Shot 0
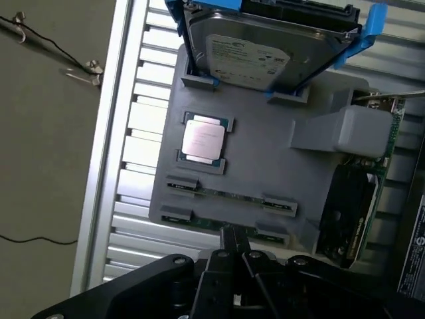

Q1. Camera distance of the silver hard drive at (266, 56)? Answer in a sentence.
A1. The photo places the silver hard drive at (266, 56) at a depth of 187 millimetres.

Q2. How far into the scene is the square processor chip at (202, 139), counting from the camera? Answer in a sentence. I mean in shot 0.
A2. From the lens, the square processor chip at (202, 139) is about 283 millimetres away.

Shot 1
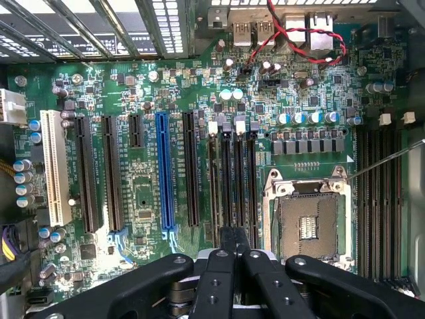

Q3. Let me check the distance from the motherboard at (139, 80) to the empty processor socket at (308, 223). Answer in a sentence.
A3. The straight-line distance between the motherboard at (139, 80) and the empty processor socket at (308, 223) is 182 millimetres.

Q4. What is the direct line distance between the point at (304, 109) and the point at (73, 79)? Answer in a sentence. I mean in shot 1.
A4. The distance of the point at (304, 109) from the point at (73, 79) is about 185 millimetres.

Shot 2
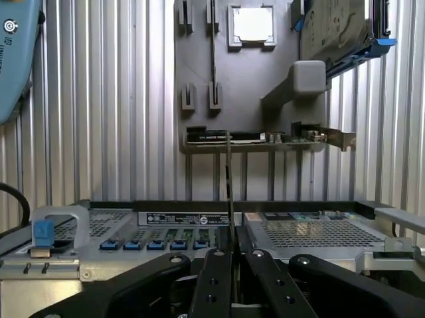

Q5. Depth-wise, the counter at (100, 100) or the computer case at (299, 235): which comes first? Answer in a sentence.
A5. When the counter at (100, 100) and the computer case at (299, 235) are compared by distance to the camera, the closer is the computer case.

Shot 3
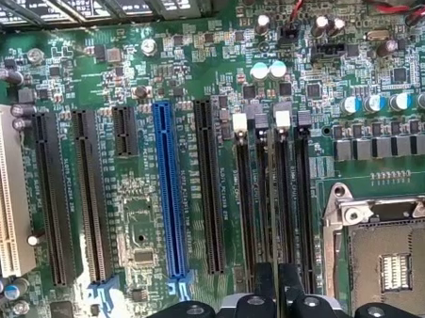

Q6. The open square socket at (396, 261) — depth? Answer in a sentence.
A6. The open square socket at (396, 261) has a depth from the camera of 191 millimetres.

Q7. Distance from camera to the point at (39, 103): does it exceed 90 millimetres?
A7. Yep

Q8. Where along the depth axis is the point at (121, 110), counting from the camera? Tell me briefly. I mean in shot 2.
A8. The scene depth at the point at (121, 110) is 368 millimetres.

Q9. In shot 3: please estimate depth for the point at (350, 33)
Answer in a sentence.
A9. The estimated depth of the point at (350, 33) from the camera is 189 millimetres.

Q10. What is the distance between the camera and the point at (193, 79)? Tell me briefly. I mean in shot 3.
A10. The scene depth at the point at (193, 79) is 197 millimetres.

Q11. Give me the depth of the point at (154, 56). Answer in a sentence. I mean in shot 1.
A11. The photo places the point at (154, 56) at a depth of 202 millimetres.

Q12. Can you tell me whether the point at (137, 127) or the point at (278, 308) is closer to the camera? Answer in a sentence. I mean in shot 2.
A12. Of the point at (137, 127) and the point at (278, 308), the one in front from the camera's view is the point at (278, 308).

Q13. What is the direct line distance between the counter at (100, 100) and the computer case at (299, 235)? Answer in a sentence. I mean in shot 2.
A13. The Euclidean distance from the counter at (100, 100) to the computer case at (299, 235) measures 312 millimetres.

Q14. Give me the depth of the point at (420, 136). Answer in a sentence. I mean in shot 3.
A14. The z-distance from the camera to the point at (420, 136) is 183 millimetres.

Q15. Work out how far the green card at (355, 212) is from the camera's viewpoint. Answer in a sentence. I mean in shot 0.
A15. Relative to the camera, the green card at (355, 212) sits at a depth of 231 millimetres.

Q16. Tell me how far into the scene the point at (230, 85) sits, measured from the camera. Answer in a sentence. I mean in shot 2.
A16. Looking through the camera, the point at (230, 85) is about 361 millimetres away.

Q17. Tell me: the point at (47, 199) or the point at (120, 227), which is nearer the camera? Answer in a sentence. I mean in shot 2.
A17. Between the point at (47, 199) and the point at (120, 227), the one more in the foreground is the point at (120, 227).

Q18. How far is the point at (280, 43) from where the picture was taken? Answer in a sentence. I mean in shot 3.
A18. Seen from the camera, the point at (280, 43) lies at a depth of 191 millimetres.

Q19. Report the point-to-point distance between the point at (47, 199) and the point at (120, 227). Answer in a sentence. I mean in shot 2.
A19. In the real scene, the point at (47, 199) and the point at (120, 227) are separated by 156 millimetres, point to point.

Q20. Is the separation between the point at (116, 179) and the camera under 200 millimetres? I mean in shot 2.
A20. Nope

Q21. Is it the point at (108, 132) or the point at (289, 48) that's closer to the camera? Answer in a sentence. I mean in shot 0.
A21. Depth-wise, of the point at (108, 132) and the point at (289, 48), the nearer is the point at (289, 48).

